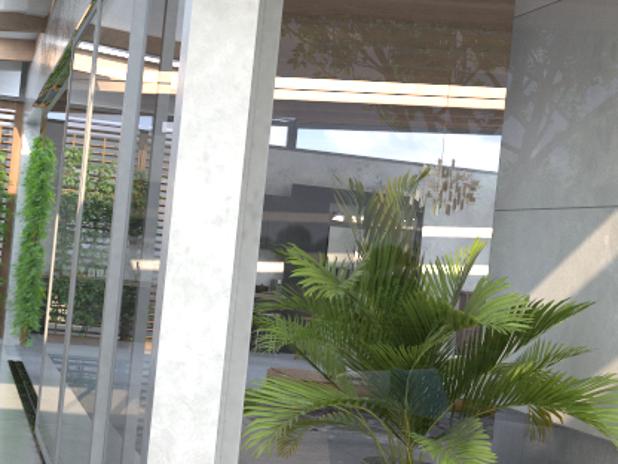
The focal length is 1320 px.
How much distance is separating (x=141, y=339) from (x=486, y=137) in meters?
1.58

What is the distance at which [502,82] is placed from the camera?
14.2ft

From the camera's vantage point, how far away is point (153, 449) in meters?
3.98

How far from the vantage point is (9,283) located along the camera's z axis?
16.2 meters

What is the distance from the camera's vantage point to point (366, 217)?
4207 mm

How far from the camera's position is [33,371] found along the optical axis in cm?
1321

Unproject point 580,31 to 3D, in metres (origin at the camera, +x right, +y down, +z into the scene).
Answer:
(0.89, -0.66, 4.40)

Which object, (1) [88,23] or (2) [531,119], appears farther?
(1) [88,23]

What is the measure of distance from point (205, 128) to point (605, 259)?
1422 mm

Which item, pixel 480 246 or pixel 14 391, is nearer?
pixel 480 246

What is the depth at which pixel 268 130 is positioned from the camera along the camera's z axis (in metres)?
4.08

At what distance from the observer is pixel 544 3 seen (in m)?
4.36

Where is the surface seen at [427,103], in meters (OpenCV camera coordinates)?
(0.38, -0.41, 4.26)

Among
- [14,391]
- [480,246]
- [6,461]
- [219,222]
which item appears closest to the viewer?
[219,222]

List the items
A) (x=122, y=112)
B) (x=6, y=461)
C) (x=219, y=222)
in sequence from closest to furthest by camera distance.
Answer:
(x=219, y=222) < (x=122, y=112) < (x=6, y=461)

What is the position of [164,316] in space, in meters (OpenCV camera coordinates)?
(-0.44, 0.26, 3.99)

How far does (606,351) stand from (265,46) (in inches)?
60.2

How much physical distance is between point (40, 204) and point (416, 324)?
1111 cm

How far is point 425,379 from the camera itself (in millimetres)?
4262

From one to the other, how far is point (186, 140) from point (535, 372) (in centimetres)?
139

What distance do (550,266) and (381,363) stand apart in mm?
660

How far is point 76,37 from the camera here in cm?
879

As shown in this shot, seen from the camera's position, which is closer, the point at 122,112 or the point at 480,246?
the point at 480,246
